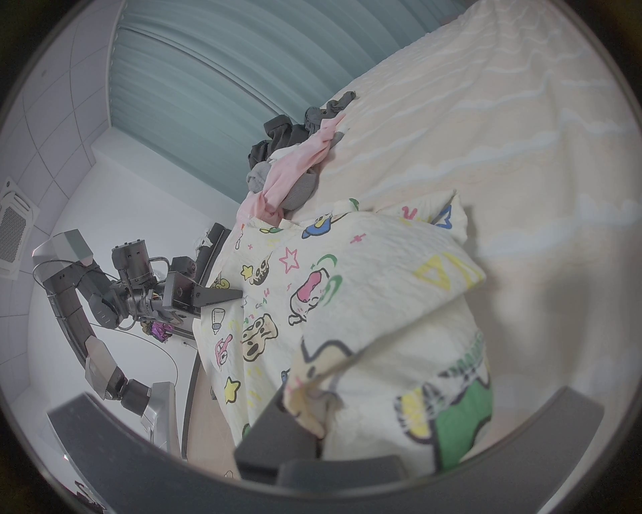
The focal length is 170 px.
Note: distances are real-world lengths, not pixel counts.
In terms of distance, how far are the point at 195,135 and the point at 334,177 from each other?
88.34 inches

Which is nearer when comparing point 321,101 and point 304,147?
point 304,147

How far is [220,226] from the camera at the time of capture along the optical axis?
2249 mm

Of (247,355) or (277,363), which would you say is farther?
(247,355)

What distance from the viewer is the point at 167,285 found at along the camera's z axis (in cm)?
17.8

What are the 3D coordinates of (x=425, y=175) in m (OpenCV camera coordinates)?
(0.089, -0.069, 0.124)

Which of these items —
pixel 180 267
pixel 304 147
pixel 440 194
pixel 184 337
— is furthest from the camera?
pixel 184 337

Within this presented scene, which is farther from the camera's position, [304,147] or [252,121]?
[252,121]

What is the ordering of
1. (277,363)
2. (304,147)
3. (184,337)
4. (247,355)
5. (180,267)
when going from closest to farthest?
(277,363)
(247,355)
(180,267)
(304,147)
(184,337)

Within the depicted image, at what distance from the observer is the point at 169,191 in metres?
1.786

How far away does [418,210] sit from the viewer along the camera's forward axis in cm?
11.3

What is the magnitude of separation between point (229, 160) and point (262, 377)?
90.66 inches

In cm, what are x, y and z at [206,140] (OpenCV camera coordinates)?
(-128.1, -131.2, 149.3)

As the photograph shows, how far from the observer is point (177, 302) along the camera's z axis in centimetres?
18.0

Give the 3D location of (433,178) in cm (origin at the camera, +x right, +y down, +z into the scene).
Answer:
(9.2, -6.4, 11.7)

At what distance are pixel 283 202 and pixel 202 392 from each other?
2.469 m

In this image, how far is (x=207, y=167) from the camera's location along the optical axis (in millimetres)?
1876

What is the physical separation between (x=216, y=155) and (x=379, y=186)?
2.316 metres

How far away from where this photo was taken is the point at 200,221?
2.095m

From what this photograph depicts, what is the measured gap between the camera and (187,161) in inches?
70.54

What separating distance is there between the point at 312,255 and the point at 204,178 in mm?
2775

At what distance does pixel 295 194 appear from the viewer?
27.4 centimetres

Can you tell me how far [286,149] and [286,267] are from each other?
294 millimetres
